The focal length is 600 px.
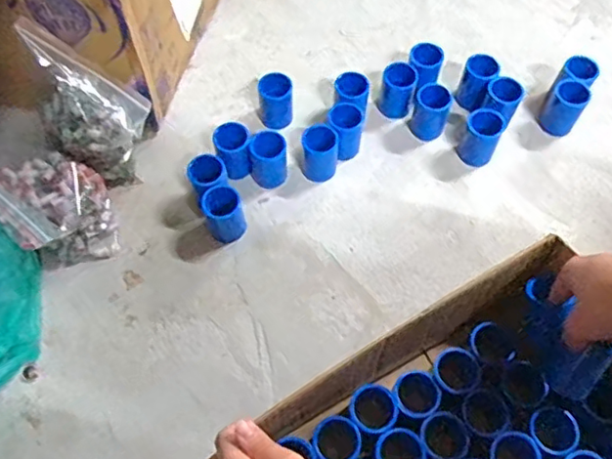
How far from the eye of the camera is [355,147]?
65.4 cm

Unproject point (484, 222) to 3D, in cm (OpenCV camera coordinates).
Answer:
(19.1, -0.8, 63.8)

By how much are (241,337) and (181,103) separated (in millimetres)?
291

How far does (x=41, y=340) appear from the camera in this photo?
0.57m

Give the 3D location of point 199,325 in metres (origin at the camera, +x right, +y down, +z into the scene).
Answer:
(-0.104, 0.094, 0.583)

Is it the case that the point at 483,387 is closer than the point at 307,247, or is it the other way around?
the point at 483,387

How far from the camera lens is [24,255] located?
0.57 metres

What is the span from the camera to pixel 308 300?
592mm

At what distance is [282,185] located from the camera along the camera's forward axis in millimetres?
653

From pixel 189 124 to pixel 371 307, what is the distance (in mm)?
294

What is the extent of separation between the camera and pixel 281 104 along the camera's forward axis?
25.97 inches

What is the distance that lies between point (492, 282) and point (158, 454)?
326 mm

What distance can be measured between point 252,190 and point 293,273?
0.356 ft

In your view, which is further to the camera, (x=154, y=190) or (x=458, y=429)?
(x=154, y=190)

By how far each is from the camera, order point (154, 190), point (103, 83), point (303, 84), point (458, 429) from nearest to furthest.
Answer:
point (458, 429) < point (103, 83) < point (154, 190) < point (303, 84)

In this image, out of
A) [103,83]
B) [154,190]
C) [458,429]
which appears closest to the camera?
[458,429]

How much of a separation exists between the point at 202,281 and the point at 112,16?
26.2 centimetres

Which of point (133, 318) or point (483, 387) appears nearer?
point (483, 387)

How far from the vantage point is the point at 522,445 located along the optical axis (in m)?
0.47

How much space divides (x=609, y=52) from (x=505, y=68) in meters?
0.14

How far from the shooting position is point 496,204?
2.122 ft

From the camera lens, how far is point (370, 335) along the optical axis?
57.4 centimetres

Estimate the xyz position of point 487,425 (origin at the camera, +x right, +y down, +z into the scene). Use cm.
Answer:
(14.6, 15.8, 48.1)
